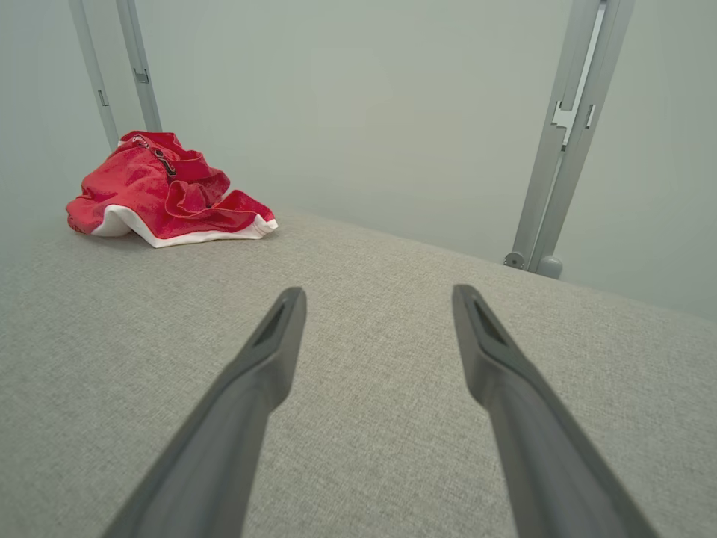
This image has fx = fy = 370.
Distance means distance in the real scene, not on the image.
As the crow flies, the spot at [656, 87] to the spot at [54, 501] is 30.0 in.
For the spot at [312, 81] versus the spot at [54, 501], the deeper object is the spot at [312, 81].
In camera coordinates, the spot at [656, 87] has a depth of 19.7 in.
The spot at [16, 203] appears at a camera distance of 31.8 in.
Depth comparison of the spot at [198, 106] and the spot at [422, 386]: the farther is the spot at [198, 106].
Measured from the camera, the spot at [197, 353] is 10.4 in away.
